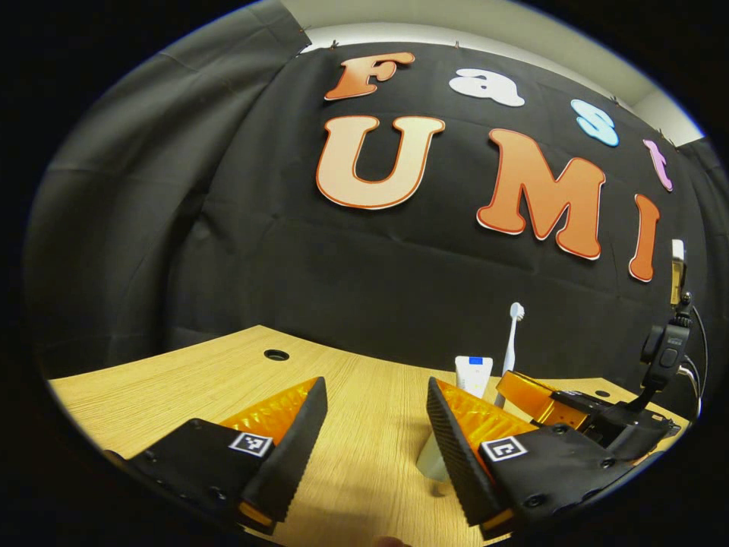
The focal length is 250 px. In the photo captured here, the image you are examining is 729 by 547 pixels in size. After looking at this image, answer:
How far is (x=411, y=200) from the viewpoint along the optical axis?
59.0 cm

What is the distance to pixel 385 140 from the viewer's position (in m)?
0.59

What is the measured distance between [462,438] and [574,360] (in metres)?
0.80

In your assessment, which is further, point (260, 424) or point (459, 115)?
point (459, 115)

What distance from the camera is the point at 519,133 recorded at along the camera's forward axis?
508mm

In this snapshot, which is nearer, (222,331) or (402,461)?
(402,461)

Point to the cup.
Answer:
(432, 462)

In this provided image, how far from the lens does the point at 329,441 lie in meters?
0.27

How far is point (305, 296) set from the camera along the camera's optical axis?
0.66m

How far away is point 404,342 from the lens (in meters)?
0.62

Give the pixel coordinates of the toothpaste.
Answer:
(473,374)

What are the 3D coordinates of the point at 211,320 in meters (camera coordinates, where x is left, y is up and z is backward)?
(0.489, -0.163, -0.648)

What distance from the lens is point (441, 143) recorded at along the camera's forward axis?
56.3 cm

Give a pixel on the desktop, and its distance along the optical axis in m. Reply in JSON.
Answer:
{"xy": [217, 380], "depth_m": 0.347}

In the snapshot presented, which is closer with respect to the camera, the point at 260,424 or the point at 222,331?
the point at 260,424

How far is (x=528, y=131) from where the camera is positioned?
505mm

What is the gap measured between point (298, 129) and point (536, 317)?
3.195 ft

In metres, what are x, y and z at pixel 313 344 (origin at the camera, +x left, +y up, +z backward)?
(0.149, -0.228, -0.655)

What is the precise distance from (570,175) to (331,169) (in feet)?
2.37

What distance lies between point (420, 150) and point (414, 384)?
2.257ft
